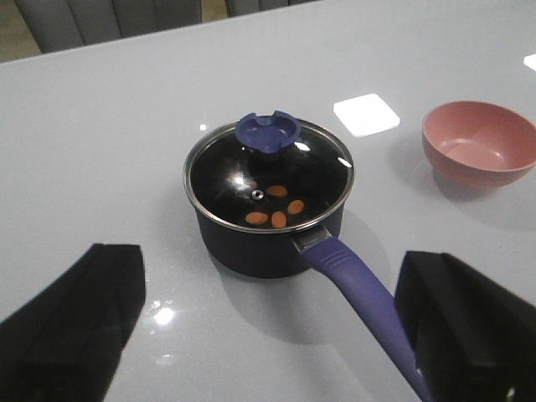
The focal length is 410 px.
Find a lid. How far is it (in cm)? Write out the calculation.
Position in the image: (266, 190)
Edges: (184, 172), (353, 172)
Size in the image = 353 - 184 = 169 px
Real size ≈ 17.1 cm
Depth = focal length × real size / size in the image = 410 × 17.1 / 169 = 41.5 cm
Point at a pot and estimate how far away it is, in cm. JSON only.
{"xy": [252, 219], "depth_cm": 37.9}
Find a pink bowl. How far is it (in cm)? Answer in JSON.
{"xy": [479, 144], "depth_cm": 52.9}
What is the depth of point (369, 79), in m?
0.69
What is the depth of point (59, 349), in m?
0.07
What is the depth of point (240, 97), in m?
0.67
